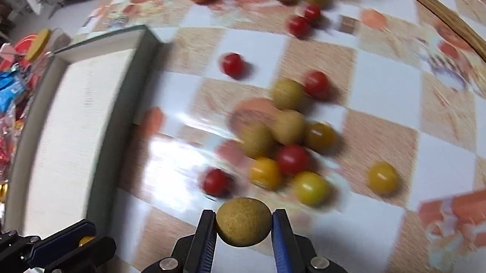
From what you can see, is the yellow cherry tomato at pixel column 311, row 187 too wide to fit between fingers opened to 1.5 cm? Answer yes or no.
Yes.
Is the red tomato at pixel column 293, row 158 narrower than 1.1 cm or not? Answer yes or no.
No.
From the yellow cherry tomato at pixel column 311, row 187, in which camera directions and by how much does the red tomato at pixel column 293, row 158 lie? Left/right, up/down, forward/back please. [cm]
Left 1.1 cm, up 1.9 cm and forward 0.8 cm.
